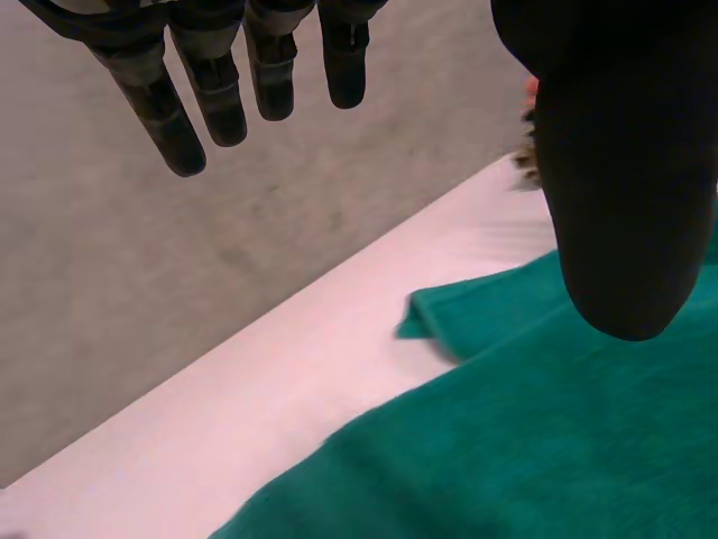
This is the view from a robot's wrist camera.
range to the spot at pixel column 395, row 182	81.2 cm
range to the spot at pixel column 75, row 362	58.2 cm
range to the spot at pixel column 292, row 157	70.8 cm
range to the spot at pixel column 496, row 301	40.0 cm
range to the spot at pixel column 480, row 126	90.5 cm
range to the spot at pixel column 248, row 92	66.1 cm
